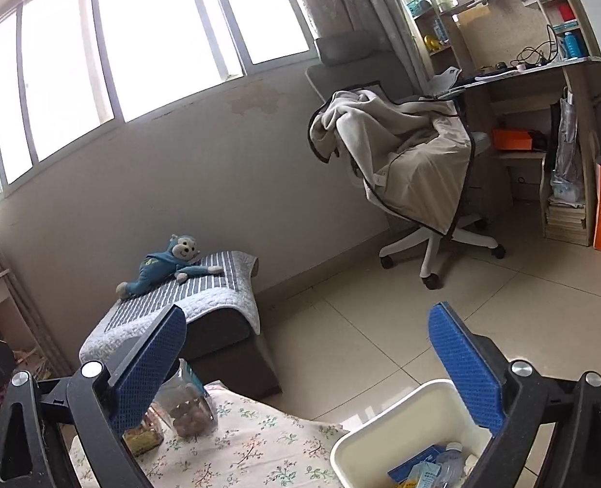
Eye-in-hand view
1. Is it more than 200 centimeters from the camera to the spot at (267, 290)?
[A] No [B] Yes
A
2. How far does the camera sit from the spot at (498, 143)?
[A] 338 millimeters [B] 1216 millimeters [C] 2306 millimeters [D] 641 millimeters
B
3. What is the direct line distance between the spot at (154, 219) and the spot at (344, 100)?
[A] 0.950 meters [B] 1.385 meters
A
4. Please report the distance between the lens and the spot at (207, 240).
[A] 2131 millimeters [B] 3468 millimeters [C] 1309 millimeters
C
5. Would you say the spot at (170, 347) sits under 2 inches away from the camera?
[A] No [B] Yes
A
